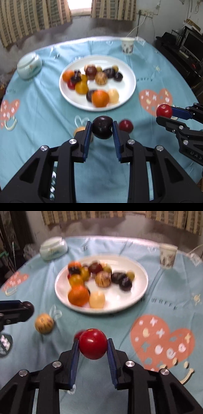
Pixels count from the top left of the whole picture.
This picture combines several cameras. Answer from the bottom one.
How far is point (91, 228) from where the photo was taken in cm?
93.9

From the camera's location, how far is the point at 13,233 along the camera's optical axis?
3.122ft

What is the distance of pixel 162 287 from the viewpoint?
29.8cm

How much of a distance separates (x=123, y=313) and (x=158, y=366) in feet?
0.448

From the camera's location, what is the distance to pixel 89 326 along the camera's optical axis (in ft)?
0.803

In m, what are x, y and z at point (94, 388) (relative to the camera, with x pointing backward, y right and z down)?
(-0.172, -0.009, 0.132)

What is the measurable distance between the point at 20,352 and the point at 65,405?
160mm

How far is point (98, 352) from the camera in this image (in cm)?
10.6

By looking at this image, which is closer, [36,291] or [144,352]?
[144,352]

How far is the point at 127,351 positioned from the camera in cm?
20.6

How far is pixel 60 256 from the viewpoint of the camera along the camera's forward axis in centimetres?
46.3

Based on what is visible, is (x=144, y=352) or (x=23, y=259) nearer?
(x=144, y=352)

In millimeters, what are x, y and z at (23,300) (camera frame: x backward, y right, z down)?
(-318, -253, -40)

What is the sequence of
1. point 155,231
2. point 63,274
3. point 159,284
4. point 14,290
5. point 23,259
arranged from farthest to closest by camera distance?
point 23,259 → point 155,231 → point 14,290 → point 63,274 → point 159,284

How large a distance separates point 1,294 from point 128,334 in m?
0.511

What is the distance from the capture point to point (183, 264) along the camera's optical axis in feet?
1.206

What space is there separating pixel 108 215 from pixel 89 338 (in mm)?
1004

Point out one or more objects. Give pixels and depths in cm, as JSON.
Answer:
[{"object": "yellow striped fruit", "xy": [44, 323], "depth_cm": 23.1}, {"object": "small red fruit", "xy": [93, 345], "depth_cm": 10.4}]
